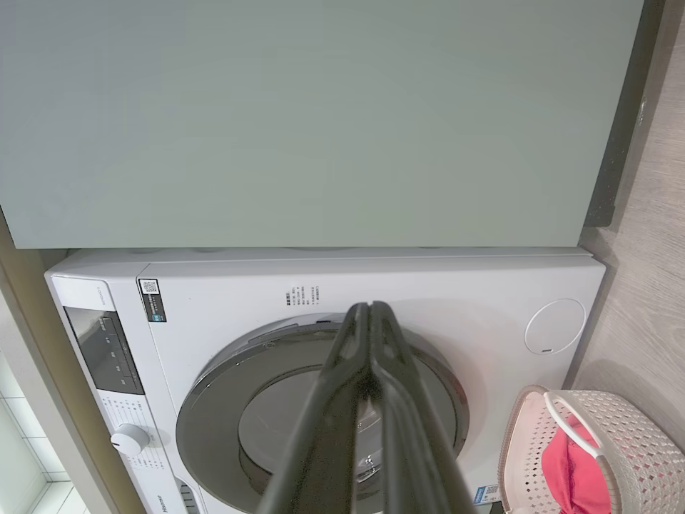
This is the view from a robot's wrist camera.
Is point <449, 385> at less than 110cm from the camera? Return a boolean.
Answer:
true
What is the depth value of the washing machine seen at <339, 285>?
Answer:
51.1cm
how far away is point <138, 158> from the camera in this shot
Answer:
45.0cm
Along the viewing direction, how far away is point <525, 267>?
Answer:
53.0cm
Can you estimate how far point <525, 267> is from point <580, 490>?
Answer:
35.1cm
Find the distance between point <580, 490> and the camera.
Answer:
46.4cm
